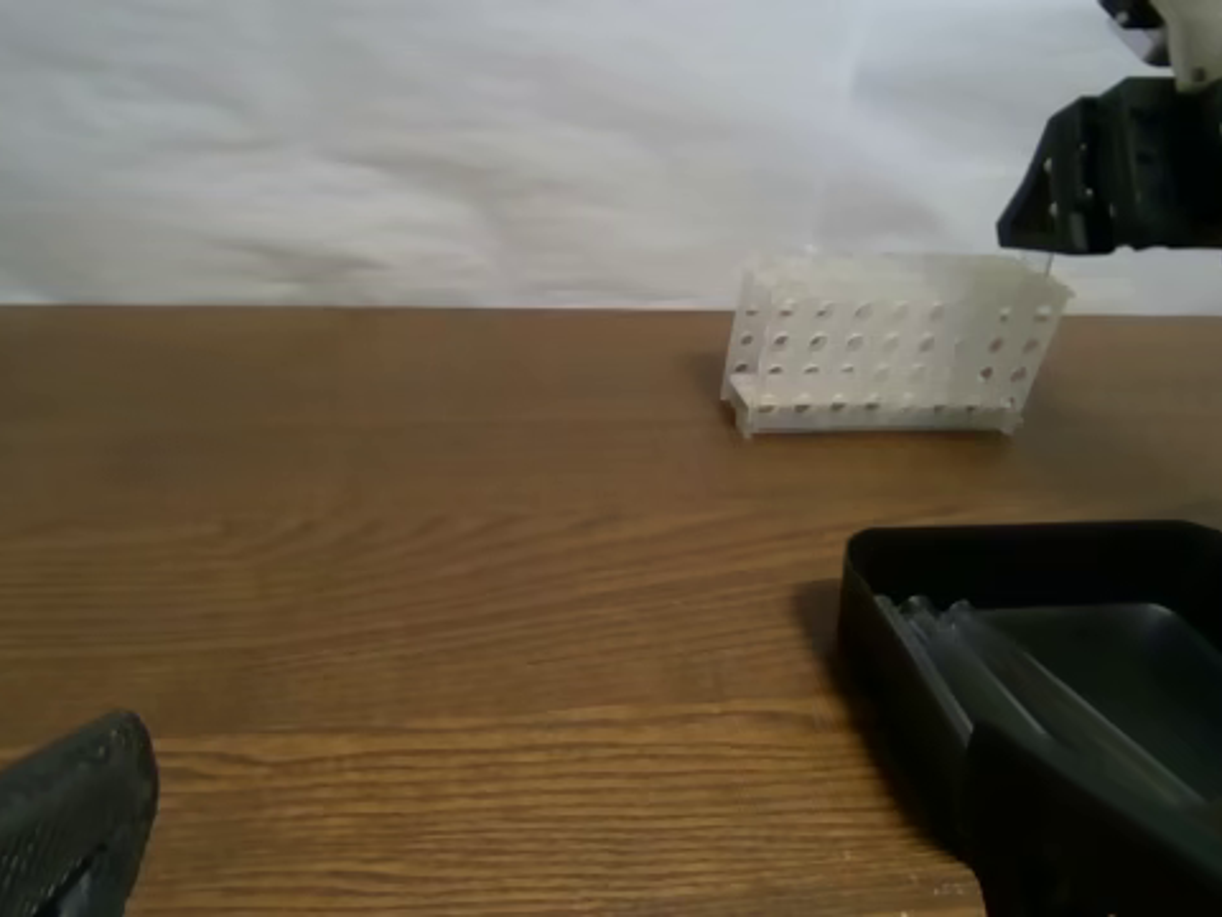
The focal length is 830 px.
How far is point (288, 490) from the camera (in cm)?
41.3
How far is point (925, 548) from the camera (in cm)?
33.9
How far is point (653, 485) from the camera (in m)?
0.434
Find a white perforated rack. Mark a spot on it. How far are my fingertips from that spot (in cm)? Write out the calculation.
Where the fingertips would meet: pixel (554, 765), depth ≈ 9.7 cm
White perforated rack: pixel (882, 342), depth ≈ 45.8 cm
Forward = object depth - fingertip depth = 45.8 - 9.7 = 36.1 cm
Right of the fingertips ≈ 18.3 cm
Down from the fingertips ≈ -10.2 cm
Distance = √(forward² + right² + down²) = √(36.1² + 18.3² + (-10.2)²) = 41.7 cm
